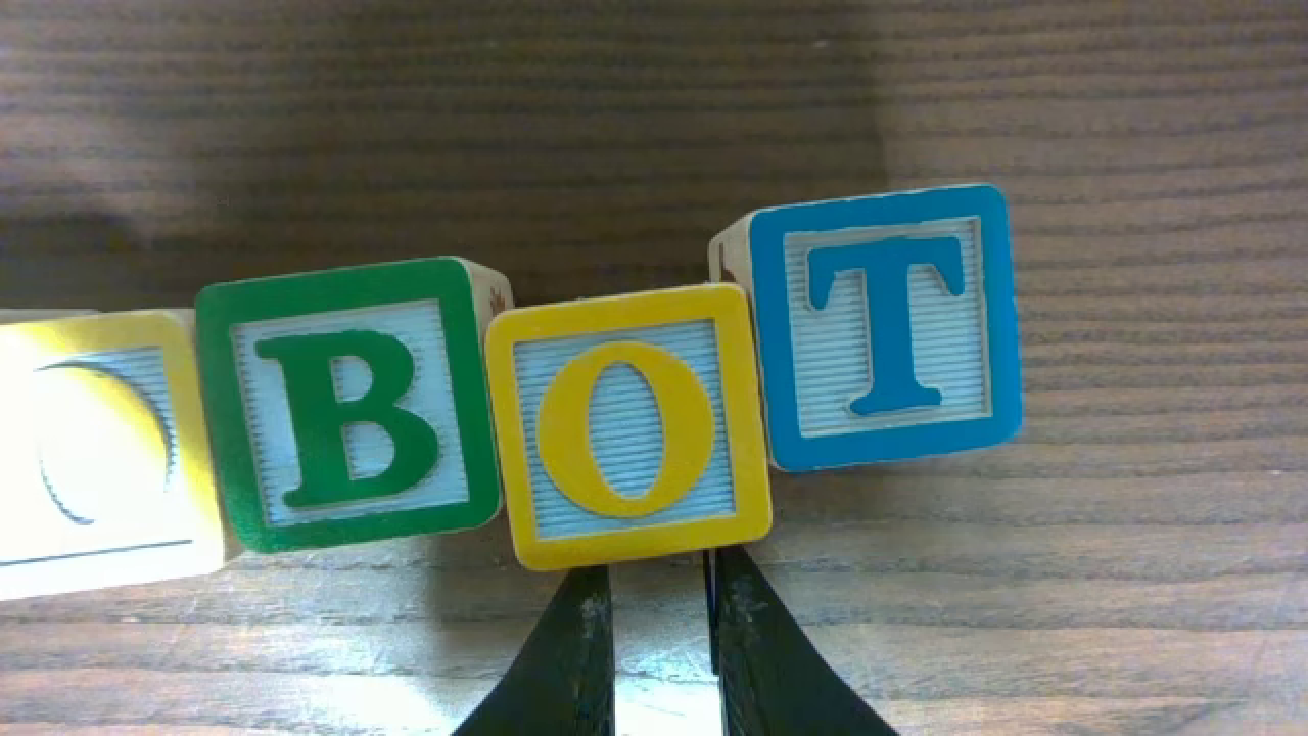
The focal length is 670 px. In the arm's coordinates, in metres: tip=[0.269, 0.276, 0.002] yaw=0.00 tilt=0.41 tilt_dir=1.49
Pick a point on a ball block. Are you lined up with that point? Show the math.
Ball block: at (111, 520)
Going straight down, the gripper lands at: (644, 579)
Error right in the picture ≈ -0.058 m
Error up in the picture ≈ 0.018 m
Picture right, in the arm's axes = (cos(yaw), sin(yaw)) = (cos(0.00), sin(0.00)) = (1.000, 0.000)
Picture up, in the arm's axes = (-sin(yaw), cos(yaw)) = (0.000, 1.000)
Move = error right × picture right + error up × picture up = -0.058 × (1.000, 0.000) + 0.018 × (0.000, 1.000) = (-0.058, 0.018) m
Target = tip + move = (0.269, 0.276) + (-0.058, 0.018) = (0.211, 0.294) m
Distance to move = √((-0.058)² + 0.018²) = 0.061 m
Lined up (within 0.02 m)? 0.061 ≥ 0.02, so no
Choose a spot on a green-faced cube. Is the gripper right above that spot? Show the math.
Green-faced cube: at (342, 369)
Going straight down, the gripper lands at: (644, 579)
Error right in the picture ≈ -0.033 m
Error up in the picture ≈ 0.035 m
Picture right, in the arm's axes = (cos(yaw), sin(yaw)) = (cos(0.00), sin(0.00)) = (1.000, 0.000)
Picture up, in the arm's axes = (-sin(yaw), cos(yaw)) = (0.000, 1.000)
Move = error right × picture right + error up × picture up = -0.033 × (1.000, 0.000) + 0.035 × (0.000, 1.000) = (-0.033, 0.035) m
Target = tip + move = (0.269, 0.276) + (-0.033, 0.035) = (0.236, 0.311) m
Distance to move = √((-0.033)² + 0.035²) = 0.048 m
Lined up (within 0.02 m)? 0.048 ≥ 0.02, so no
